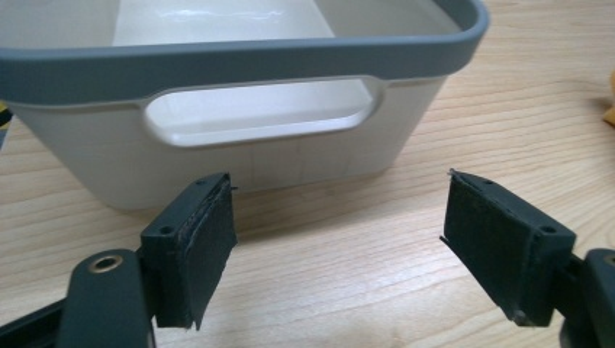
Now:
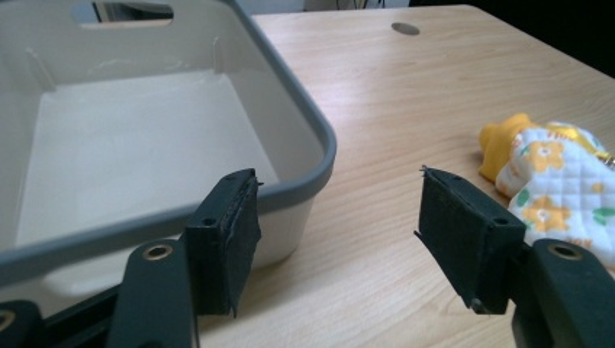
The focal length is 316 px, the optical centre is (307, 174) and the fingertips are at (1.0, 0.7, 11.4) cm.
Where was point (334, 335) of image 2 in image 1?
[433, 261]
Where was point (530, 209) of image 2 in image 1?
out of view
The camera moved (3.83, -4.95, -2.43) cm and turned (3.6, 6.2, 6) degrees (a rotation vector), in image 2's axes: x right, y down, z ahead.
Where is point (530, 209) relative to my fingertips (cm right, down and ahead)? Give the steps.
Match in image 1: out of view, so can't triangulate
Depth ≈ 22.9 cm
Right of the camera ≈ 16.3 cm
Down from the camera ≈ 2.6 cm
From the fingertips = (right, down, depth) − fingertips = (16.3, 2.6, 22.9) − (1.0, 0.7, 11.4) = (15.3, 1.9, 11.5) cm
Between the fingers? no
